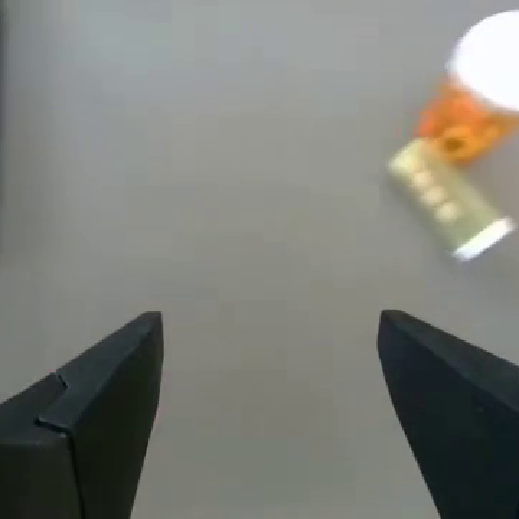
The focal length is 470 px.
Q1. In order to align with the orange bottle at (495, 88), should the arm translate left or right?
A1. right

Q2. how far till the fingertips are even with the orange bottle at (495, 88)
Give it in inches. Leave out the unit.
A2. 4.3

